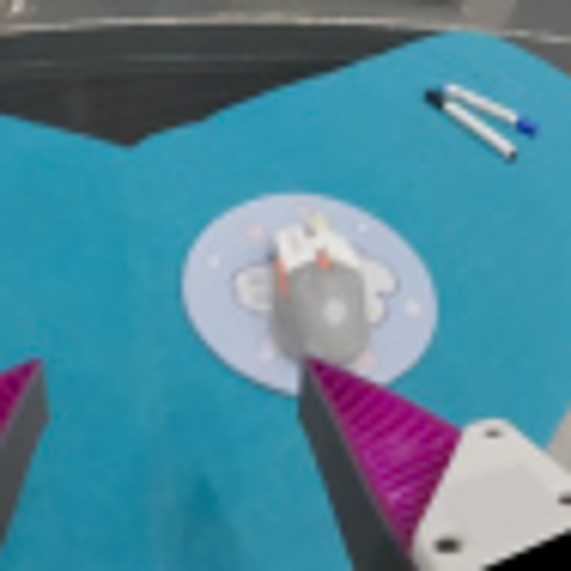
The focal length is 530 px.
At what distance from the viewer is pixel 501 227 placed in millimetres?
504

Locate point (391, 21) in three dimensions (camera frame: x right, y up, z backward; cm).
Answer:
(20.2, 44.1, -83.1)

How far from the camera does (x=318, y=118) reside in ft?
1.92

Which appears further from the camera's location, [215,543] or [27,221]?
[27,221]

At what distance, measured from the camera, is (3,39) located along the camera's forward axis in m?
0.66

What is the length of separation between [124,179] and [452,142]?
37.5 centimetres

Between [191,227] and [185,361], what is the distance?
0.433 ft

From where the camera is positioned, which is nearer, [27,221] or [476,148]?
[27,221]

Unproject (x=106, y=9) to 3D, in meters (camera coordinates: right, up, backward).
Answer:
(-0.277, 0.436, -0.729)

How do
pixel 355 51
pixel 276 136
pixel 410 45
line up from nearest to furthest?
pixel 276 136, pixel 410 45, pixel 355 51

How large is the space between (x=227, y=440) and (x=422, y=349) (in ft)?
0.52

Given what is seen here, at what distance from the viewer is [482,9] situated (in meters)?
0.96

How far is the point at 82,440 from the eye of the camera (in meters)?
0.31

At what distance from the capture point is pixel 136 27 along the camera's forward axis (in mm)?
712

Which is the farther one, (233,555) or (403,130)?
(403,130)

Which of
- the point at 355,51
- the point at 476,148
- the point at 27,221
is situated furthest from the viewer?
the point at 355,51

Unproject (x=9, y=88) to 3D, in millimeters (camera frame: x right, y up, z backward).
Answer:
(-435, 304, -718)

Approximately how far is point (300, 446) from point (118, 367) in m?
0.13

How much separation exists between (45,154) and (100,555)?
0.39 meters

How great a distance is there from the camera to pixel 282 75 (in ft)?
2.76

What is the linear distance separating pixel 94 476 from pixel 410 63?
2.238 feet

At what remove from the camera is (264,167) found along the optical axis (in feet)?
1.68

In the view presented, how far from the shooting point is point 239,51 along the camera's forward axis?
2.591 feet
